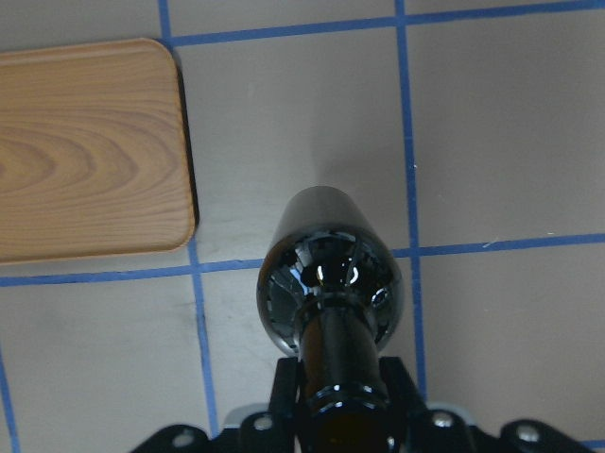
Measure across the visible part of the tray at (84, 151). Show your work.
Real span: about 22.3 cm
Edge pixels: (84, 45), (100, 254)
Span in pixels = sqrt((100 - 84)^2 + (254 - 45)^2) = 210 px
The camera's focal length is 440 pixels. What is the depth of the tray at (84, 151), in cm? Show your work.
Distance = focal length * real span / span in pixels = 440 * 22.3 / 210 = 46.7 cm
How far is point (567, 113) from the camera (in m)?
0.453
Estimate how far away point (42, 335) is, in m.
0.501
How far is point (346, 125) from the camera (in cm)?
46.1
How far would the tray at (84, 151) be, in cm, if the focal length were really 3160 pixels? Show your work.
Distance = focal length * real span / span in pixels = 3160 * 22.3 / 210 = 335.6 cm
